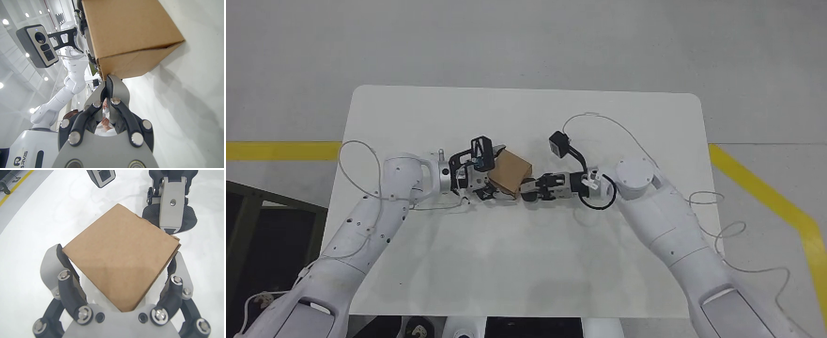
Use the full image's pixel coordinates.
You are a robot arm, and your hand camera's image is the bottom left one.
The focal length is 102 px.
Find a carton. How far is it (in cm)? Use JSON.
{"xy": [122, 260], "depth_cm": 8.9}
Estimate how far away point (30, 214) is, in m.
0.22
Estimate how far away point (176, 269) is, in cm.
9.0
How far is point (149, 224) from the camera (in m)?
0.11
